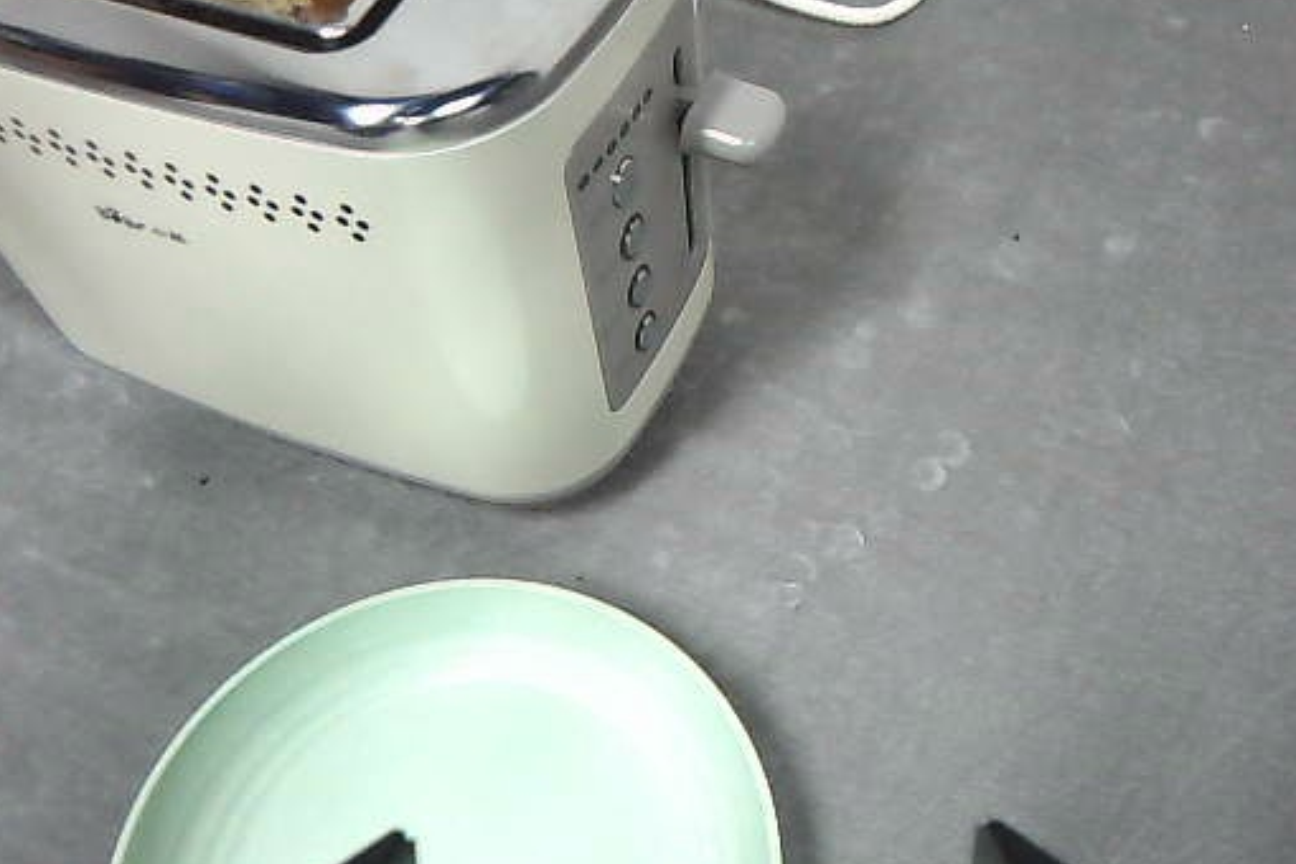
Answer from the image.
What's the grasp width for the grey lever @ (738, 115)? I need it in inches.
1.1in
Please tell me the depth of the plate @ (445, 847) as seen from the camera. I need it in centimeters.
36.6cm
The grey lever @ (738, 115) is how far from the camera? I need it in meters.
0.347m
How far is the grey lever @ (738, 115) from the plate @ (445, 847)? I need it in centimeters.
24.5cm
